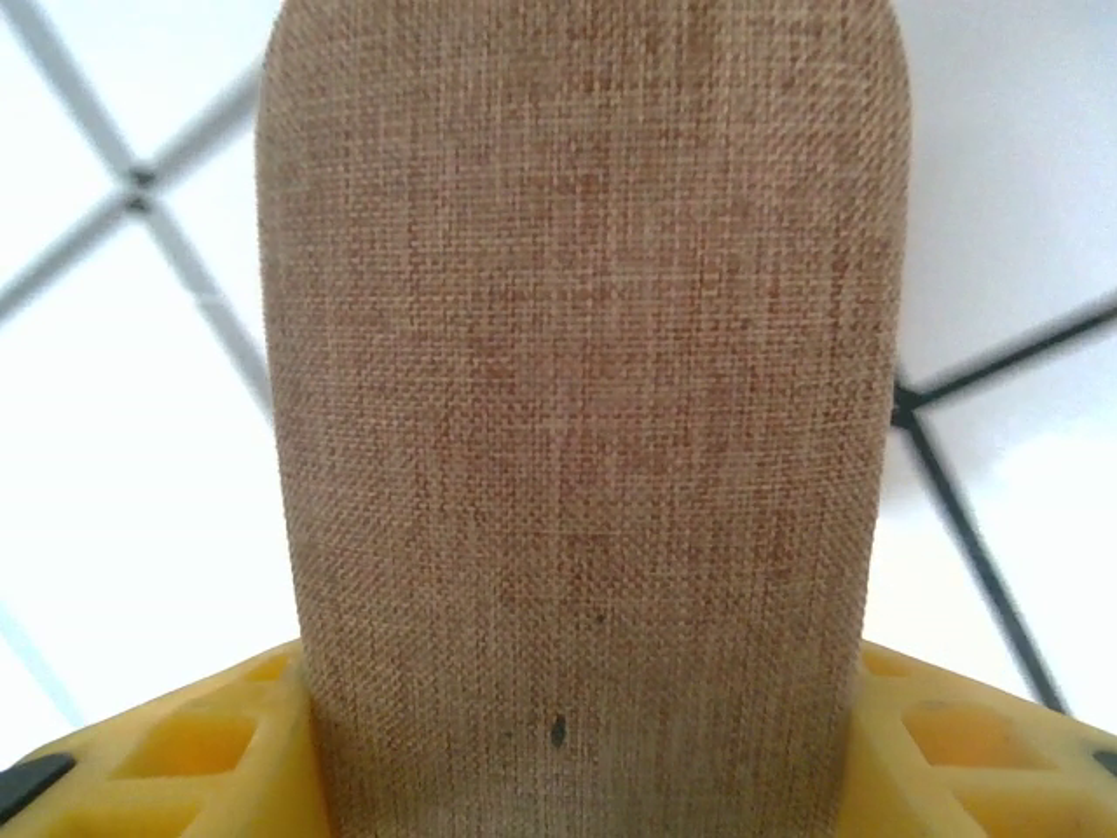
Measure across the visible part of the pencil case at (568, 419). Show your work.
Actual size ~ 5.8 cm
Opposite edges: (276, 419), (889, 419)
Apparent size = 889 - 276 = 613 px
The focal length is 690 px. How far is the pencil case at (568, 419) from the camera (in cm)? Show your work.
Distance from the camera = focal length * actual size / apparent size = 690 * 5.8 / 613 = 6.5 cm
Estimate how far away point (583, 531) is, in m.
0.063
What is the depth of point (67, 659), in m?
0.166
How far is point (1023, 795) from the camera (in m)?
0.057
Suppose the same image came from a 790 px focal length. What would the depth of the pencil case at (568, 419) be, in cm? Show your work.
Distance from the camera = focal length * actual size / apparent size = 790 * 5.8 / 613 = 7.5 cm
